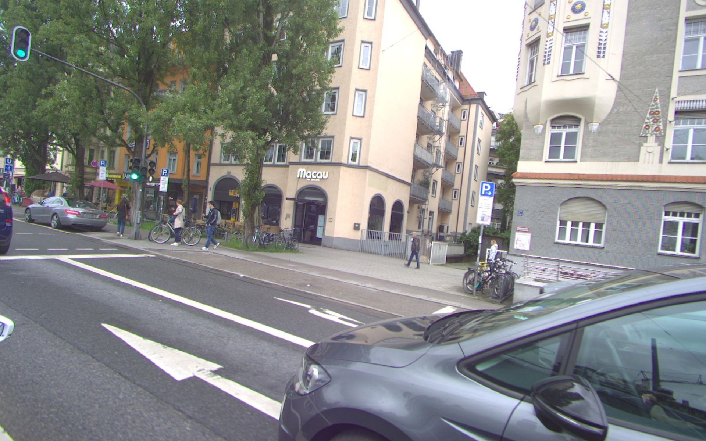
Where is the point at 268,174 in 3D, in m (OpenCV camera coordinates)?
(-6.50, -4.09, 27.28)

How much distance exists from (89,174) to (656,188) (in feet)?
162

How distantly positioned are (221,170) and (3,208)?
2317 cm

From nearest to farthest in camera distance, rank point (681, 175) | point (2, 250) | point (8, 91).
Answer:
point (2, 250) → point (681, 175) → point (8, 91)

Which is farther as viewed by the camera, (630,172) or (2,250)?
(630,172)

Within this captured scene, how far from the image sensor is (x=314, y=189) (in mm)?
23829

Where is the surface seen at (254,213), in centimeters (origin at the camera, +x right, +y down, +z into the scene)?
(-470, -78, 1701)

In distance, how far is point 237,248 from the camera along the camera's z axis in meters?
15.8

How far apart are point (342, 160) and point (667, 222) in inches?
649

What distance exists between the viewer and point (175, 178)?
32366 millimetres

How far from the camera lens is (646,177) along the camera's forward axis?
51.0 feet

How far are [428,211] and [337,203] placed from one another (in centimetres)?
1566

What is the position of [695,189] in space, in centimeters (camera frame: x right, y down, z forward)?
(1392, -161, 1479)

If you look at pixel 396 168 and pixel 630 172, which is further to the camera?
pixel 396 168

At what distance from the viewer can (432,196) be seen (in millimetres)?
36510

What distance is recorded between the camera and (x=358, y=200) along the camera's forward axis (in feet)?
75.6

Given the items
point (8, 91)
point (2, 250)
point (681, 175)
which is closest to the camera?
point (2, 250)

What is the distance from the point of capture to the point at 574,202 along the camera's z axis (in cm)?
1718

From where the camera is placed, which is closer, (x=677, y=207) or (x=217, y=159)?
(x=677, y=207)

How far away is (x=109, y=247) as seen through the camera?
11841 millimetres

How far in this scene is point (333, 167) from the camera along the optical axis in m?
23.0

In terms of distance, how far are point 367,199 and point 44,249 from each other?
1646 cm

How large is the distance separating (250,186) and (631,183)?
55.5 ft
